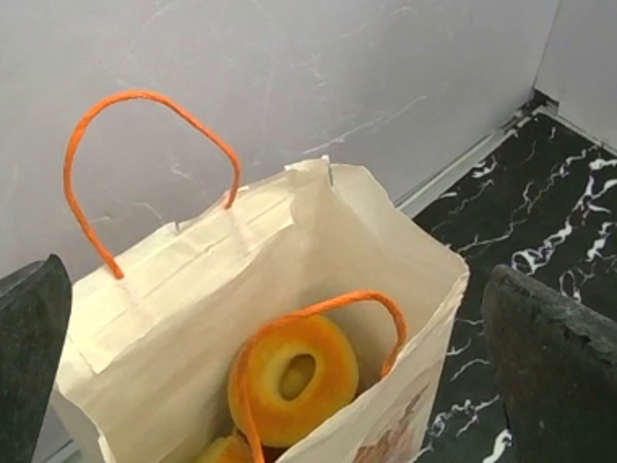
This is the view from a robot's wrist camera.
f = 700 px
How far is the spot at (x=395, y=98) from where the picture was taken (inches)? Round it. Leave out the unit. 25
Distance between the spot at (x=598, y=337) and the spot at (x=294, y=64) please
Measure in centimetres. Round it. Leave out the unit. 43
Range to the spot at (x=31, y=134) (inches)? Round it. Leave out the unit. 15
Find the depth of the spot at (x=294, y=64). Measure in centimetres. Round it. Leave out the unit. 50
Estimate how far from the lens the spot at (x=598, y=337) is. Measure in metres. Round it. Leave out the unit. 0.10
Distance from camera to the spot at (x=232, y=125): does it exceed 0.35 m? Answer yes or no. Yes
